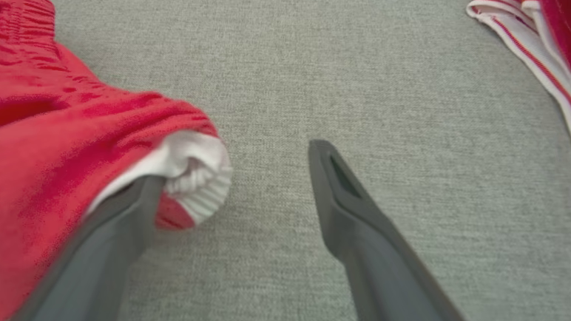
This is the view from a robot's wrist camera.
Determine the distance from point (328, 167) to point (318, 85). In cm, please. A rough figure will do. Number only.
9
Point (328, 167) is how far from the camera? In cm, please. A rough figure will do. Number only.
10
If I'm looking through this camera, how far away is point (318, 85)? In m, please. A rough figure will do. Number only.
0.18
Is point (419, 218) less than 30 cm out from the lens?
yes
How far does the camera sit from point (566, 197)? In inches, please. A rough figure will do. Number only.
6
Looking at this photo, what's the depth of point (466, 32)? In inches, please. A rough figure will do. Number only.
9
